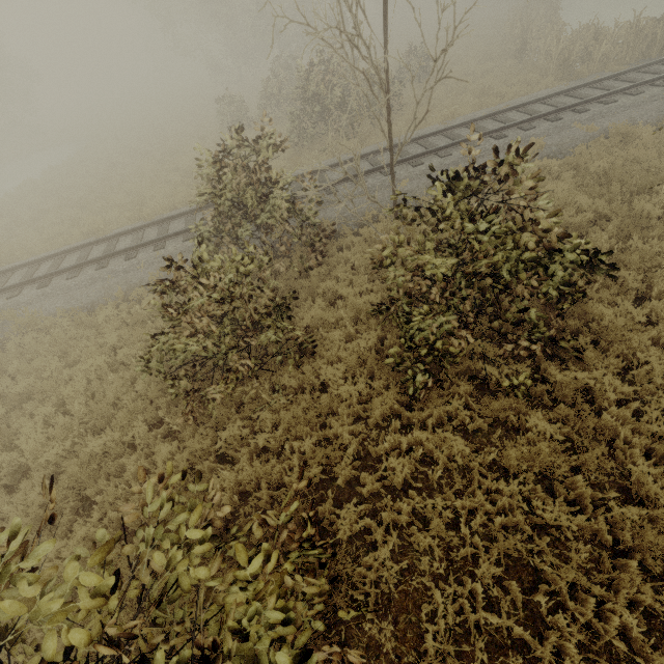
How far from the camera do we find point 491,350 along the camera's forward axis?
18.7 feet

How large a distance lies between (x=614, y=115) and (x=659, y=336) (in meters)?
10.0

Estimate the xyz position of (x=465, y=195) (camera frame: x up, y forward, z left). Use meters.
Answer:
(1.87, 4.55, -1.83)

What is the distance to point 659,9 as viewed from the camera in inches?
911

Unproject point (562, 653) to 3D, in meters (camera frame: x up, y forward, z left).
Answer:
(-3.49, 3.61, -2.51)

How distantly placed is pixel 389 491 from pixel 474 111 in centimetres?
1666

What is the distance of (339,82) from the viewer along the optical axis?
597 inches

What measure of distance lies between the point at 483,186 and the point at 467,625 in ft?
19.3

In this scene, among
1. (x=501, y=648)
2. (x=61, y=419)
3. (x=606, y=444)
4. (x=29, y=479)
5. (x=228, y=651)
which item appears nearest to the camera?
(x=228, y=651)

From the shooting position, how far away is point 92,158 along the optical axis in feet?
81.1

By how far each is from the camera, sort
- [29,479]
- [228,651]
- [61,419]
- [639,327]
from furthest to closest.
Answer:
1. [61,419]
2. [29,479]
3. [639,327]
4. [228,651]

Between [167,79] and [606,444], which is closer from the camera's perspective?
[606,444]

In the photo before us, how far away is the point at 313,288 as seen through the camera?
27.9ft

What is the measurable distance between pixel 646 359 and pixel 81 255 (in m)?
15.8

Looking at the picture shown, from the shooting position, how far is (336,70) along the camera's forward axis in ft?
47.6

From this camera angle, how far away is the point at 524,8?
79.7 feet

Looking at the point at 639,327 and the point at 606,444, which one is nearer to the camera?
the point at 606,444

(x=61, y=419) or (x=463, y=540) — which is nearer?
(x=463, y=540)

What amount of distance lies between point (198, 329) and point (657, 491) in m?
6.91

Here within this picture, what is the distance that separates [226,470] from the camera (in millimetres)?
5809

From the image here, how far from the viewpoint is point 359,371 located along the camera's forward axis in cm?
635
